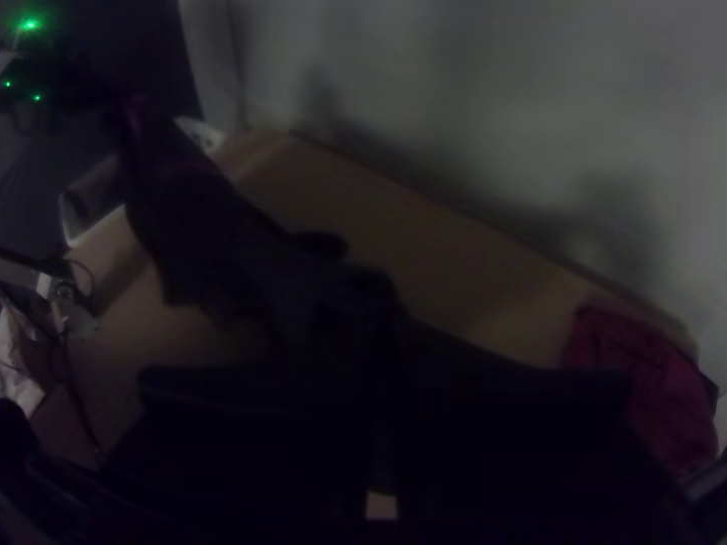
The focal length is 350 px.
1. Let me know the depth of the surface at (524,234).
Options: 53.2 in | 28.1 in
28.1 in
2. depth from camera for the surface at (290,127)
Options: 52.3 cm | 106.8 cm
106.8 cm
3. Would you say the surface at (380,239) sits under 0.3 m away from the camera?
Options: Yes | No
No
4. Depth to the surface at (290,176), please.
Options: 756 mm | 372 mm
756 mm
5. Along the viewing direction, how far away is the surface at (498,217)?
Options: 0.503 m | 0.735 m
0.735 m
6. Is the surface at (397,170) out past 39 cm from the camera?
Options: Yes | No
Yes
